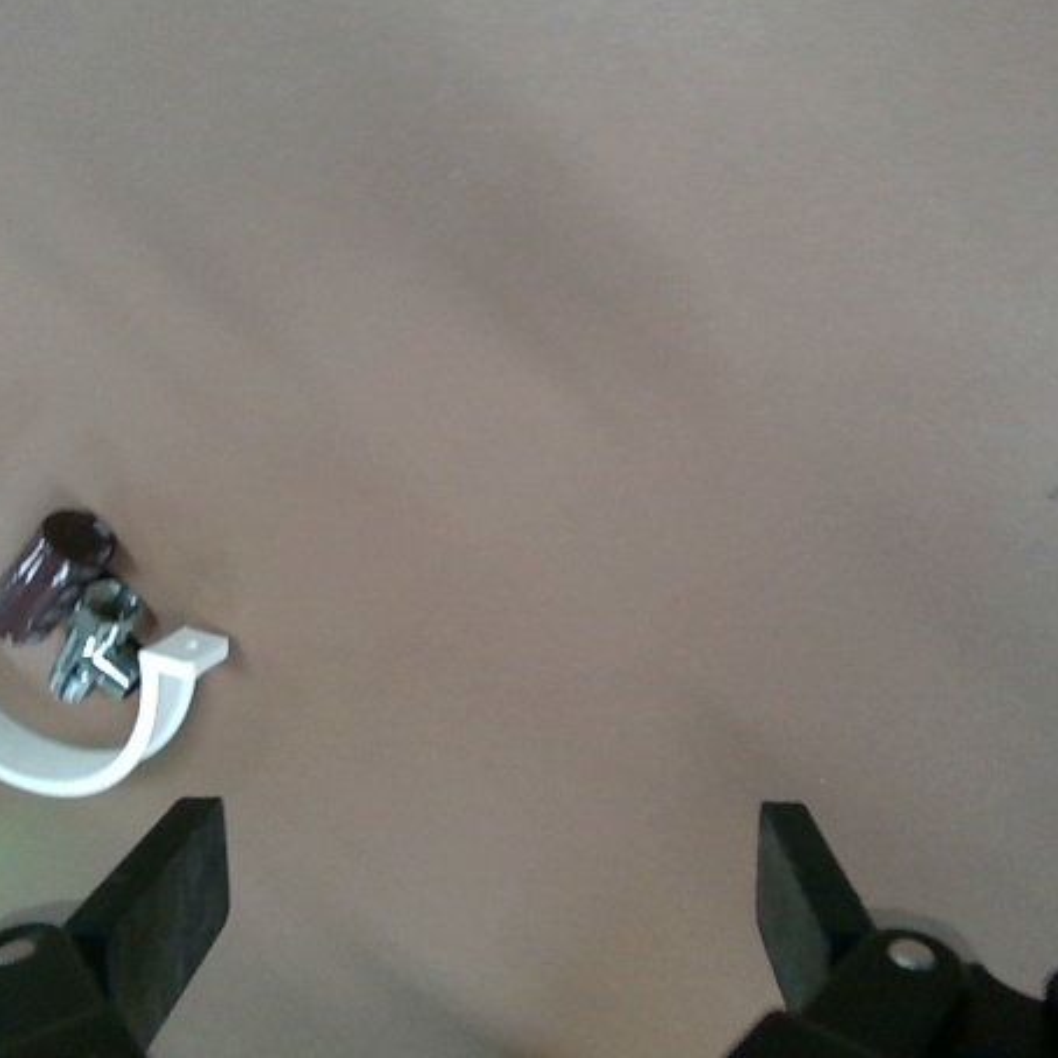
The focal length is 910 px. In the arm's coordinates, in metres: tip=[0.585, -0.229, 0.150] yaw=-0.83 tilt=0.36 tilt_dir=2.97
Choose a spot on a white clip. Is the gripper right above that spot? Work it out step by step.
White clip: at (19, 735)
Where the gripper would land: (648, 557)
Gap right in the picture ≈ -0.299 m
Gap up in the picture ≈ -0.118 m
Picture right, in the arm's axes = (cos(yaw), sin(yaw)) = (cos(-0.83), sin(-0.83)) = (0.675, -0.738)
Picture up, in the arm's axes = (-sin(yaw), cos(yaw)) = (0.738, 0.675)
Move = gap right * picture right + gap up * picture up = -0.299 * (0.675, -0.738) + (-0.118) * (0.738, 0.675) = (-0.289, 0.141) m
New position = tip + move = (0.585, -0.229) + (-0.289, 0.141) = (0.296, -0.088) m
Length of the move = sqrt((-0.289)^2 + 0.141^2) = 0.322 m
Lined up (within 0.02 m)? 0.322 >= 0.02, so no
